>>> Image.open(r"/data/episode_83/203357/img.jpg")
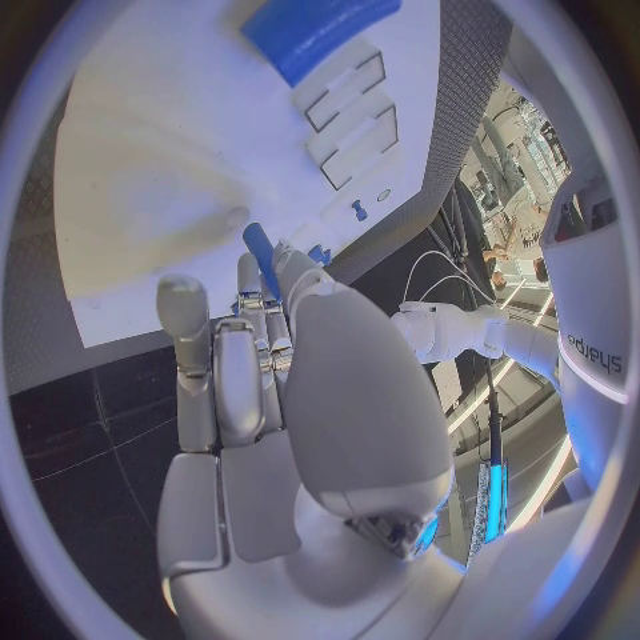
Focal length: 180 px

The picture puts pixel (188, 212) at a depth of 4.1 inches.
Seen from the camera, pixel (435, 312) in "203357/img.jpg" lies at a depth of 12.6 inches.
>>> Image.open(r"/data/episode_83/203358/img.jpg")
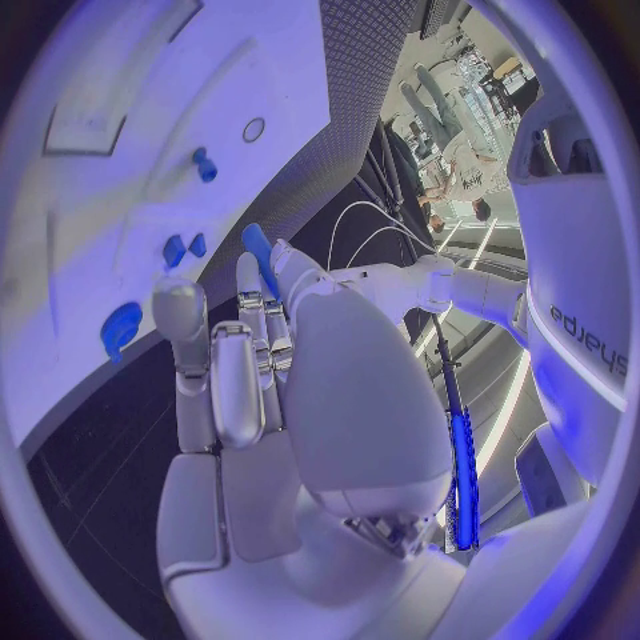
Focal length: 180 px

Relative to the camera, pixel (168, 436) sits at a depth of 21.1 inches.
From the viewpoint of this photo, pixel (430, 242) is 53.5 inches away.
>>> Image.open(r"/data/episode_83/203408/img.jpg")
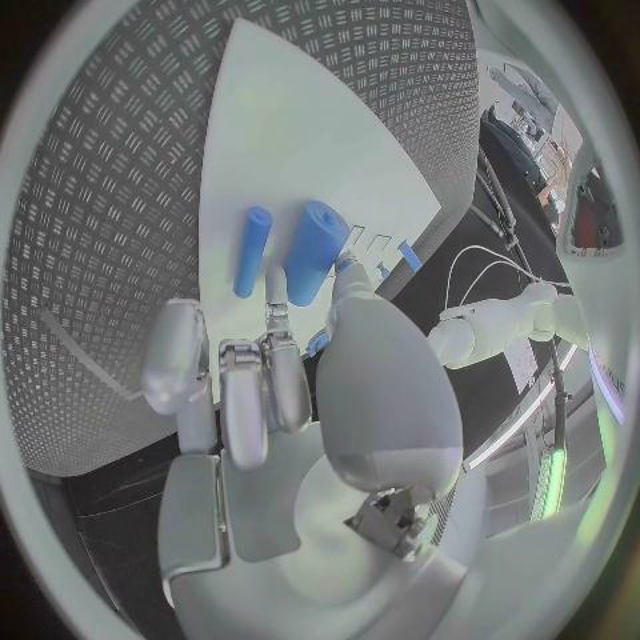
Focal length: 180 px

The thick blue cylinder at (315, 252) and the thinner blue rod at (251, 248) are 1.5 inches apart.
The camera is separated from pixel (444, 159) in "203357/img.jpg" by 8.0 inches.
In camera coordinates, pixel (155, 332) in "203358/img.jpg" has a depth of 10.5 inches.
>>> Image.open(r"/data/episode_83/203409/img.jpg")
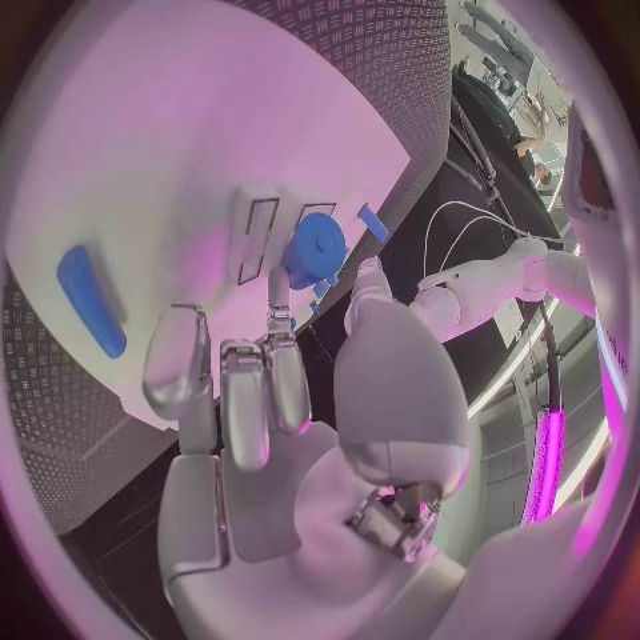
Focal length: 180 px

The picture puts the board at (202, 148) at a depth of 2.1 inches.
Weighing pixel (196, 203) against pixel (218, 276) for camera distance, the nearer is pixel (196, 203).
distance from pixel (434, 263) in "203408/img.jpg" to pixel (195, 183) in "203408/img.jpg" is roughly 33.2 inches
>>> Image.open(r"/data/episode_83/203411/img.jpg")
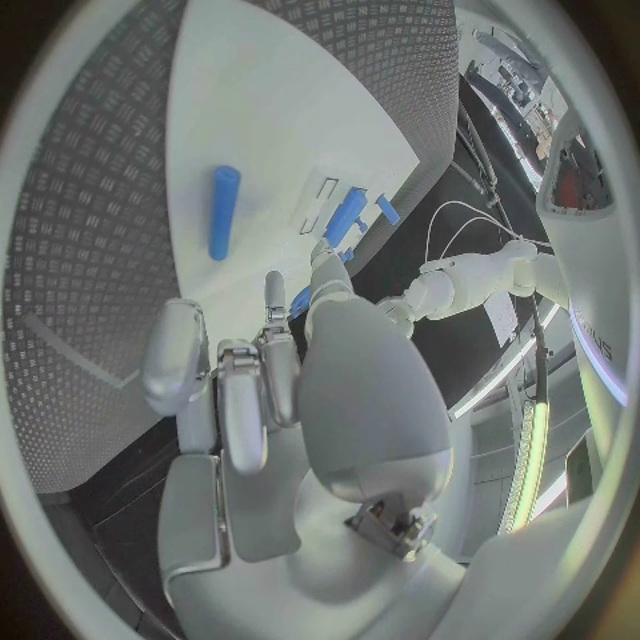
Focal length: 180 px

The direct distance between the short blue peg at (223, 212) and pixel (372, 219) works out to 12.8 inches.
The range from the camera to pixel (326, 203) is 6.2 inches.
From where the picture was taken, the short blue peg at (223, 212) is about 3.4 inches away.
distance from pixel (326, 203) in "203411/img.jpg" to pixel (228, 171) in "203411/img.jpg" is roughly 4.0 inches
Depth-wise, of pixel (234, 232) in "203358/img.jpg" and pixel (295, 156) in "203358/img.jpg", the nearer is pixel (295, 156) in "203358/img.jpg".
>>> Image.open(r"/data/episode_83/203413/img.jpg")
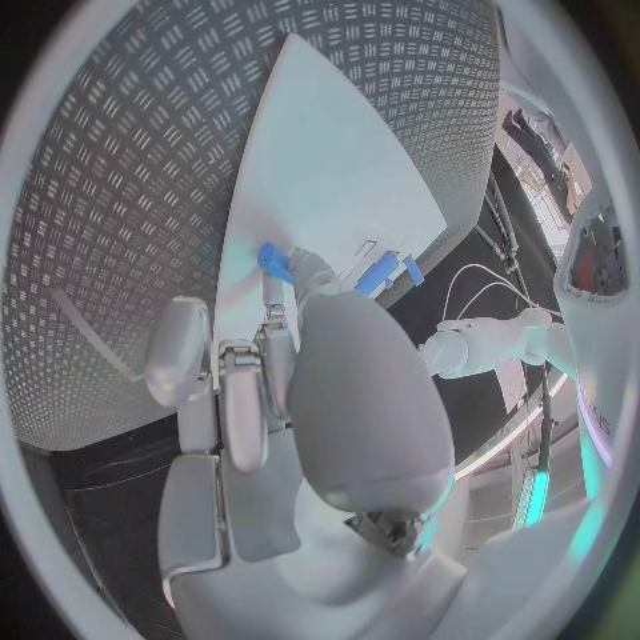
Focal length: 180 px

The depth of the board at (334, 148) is 3.1 inches.
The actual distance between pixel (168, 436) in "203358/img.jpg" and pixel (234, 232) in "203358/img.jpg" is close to 28.9 inches.
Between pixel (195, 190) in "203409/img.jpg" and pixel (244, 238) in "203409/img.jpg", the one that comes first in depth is pixel (195, 190) in "203409/img.jpg".
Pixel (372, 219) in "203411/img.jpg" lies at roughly 13.3 inches from the camera.
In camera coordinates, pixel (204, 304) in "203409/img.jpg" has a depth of 4.7 inches.
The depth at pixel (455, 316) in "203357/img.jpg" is 12.9 inches.
